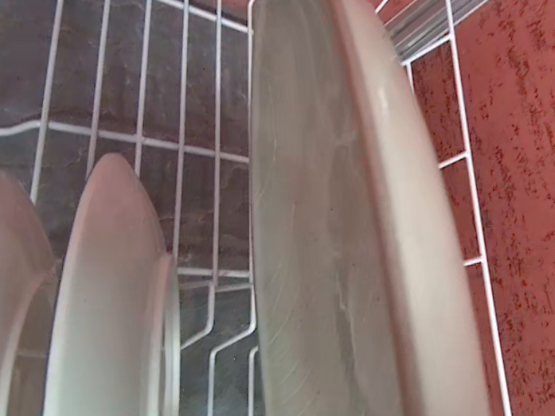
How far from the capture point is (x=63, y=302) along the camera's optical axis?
7.73 inches

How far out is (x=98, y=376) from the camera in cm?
20.2

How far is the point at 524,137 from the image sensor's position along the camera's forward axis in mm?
445

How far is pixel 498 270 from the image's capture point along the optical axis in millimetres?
461

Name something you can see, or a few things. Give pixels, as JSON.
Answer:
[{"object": "grey plate", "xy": [335, 235]}]

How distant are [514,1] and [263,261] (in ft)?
1.246

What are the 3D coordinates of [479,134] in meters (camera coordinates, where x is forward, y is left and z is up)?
(0.491, -0.193, 0.067)

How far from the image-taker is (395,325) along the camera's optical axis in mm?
68

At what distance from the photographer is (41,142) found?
0.384 meters

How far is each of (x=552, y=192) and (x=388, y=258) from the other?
409mm

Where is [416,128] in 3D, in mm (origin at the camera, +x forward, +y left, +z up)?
(75, -20, 11)

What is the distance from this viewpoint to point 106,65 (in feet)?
1.404

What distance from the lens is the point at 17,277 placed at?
9.59 inches
